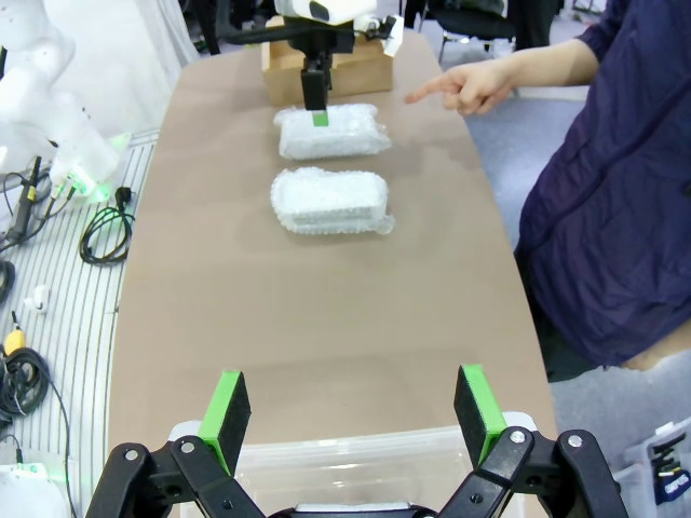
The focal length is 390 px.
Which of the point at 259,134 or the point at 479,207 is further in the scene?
the point at 259,134

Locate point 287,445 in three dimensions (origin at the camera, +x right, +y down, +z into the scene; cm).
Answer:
(-6.2, 18.8, 38.3)

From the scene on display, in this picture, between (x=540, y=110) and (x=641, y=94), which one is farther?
(x=540, y=110)

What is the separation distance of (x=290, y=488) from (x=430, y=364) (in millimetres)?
230

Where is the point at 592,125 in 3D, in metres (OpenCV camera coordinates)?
(0.334, -0.192, 0.436)

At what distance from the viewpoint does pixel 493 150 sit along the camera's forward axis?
1.849m

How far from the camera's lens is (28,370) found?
0.605m

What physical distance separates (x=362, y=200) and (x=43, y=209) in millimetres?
919

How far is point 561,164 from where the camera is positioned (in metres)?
0.519

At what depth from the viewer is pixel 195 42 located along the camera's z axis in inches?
92.02

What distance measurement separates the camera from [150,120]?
1.907 metres

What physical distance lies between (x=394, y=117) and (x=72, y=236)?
0.780 m

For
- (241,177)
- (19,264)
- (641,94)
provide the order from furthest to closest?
1. (19,264)
2. (241,177)
3. (641,94)

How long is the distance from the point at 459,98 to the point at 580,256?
0.951ft

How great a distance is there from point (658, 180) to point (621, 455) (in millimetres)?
1353

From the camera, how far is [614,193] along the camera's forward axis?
1.355 ft

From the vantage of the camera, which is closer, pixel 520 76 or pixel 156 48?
pixel 520 76

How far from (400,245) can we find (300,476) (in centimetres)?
33.7

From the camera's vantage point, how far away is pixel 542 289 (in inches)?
23.85

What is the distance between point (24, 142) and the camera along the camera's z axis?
5.495ft

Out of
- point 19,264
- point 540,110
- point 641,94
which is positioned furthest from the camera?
point 540,110

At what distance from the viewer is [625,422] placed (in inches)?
46.85

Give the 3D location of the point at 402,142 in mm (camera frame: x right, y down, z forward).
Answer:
(97, -214, 652)
